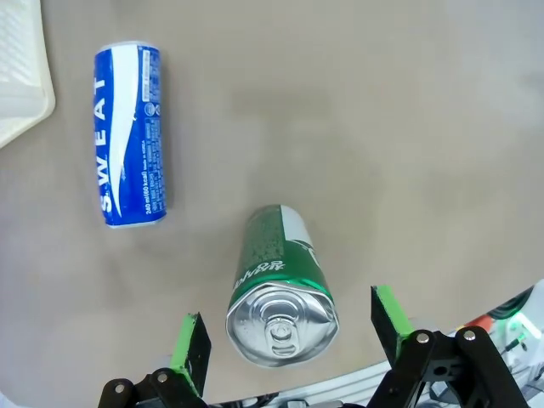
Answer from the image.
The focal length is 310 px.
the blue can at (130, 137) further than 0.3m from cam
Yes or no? No.
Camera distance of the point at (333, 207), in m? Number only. 0.262
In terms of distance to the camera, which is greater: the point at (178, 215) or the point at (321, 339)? point at (178, 215)
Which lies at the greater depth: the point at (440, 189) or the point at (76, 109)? point at (440, 189)
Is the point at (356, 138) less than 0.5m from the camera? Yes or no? Yes.
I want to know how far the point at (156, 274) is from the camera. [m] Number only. 0.267
